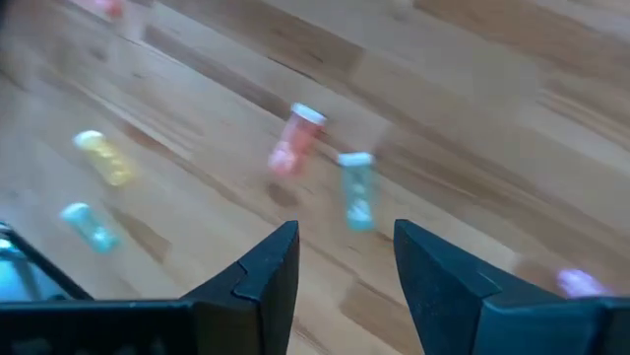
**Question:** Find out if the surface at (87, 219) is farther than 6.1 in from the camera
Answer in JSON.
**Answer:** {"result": true}

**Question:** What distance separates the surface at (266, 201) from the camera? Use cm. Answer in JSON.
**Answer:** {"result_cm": 31}

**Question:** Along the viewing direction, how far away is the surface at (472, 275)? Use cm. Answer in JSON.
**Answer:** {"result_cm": 7}

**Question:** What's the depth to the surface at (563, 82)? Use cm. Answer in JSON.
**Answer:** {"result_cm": 23}

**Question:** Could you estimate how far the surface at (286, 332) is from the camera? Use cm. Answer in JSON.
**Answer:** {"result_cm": 9}

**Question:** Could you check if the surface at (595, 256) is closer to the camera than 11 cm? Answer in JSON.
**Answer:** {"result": false}

